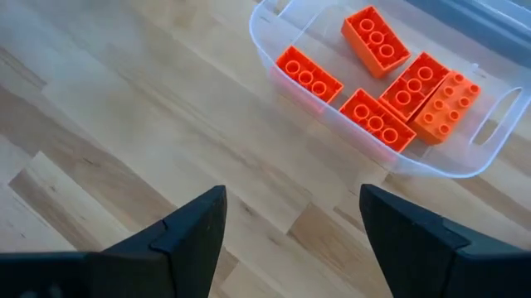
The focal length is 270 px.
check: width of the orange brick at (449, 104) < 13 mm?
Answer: Nope
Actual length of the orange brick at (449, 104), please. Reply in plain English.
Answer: Roughly 70 mm.
